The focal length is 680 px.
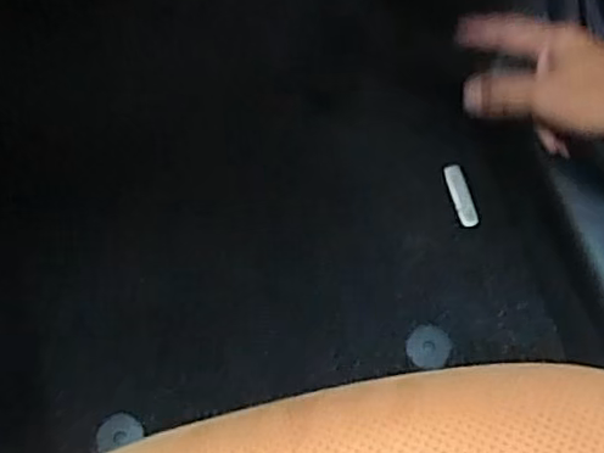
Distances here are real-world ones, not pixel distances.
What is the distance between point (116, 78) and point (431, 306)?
0.36 meters

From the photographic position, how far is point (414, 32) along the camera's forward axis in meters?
0.67

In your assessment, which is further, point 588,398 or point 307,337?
point 307,337

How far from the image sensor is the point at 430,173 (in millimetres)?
671

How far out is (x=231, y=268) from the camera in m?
0.65

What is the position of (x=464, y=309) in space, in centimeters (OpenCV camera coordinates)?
(14.9, 7.6, 62.3)

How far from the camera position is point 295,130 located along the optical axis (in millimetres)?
681

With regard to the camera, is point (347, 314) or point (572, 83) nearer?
point (572, 83)

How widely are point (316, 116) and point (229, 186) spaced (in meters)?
0.11

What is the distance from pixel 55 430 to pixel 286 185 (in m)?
0.30

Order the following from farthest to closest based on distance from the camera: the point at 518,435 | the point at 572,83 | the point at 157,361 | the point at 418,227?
the point at 418,227
the point at 157,361
the point at 572,83
the point at 518,435

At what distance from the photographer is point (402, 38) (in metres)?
0.67

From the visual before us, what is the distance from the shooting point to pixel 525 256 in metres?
0.63

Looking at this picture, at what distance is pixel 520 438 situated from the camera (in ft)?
0.85

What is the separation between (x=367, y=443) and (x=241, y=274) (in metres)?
0.40

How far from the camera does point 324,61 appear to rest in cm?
67.6

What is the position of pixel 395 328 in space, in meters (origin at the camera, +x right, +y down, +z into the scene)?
(0.085, 0.093, 0.624)

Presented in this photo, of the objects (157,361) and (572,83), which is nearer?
(572,83)

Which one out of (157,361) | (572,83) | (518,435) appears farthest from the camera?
(157,361)

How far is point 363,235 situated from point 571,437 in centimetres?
41.7

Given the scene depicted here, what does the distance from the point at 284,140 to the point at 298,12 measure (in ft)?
0.41

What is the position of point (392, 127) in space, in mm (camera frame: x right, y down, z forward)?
(91, -99, 680)

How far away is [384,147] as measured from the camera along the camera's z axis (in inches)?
26.79
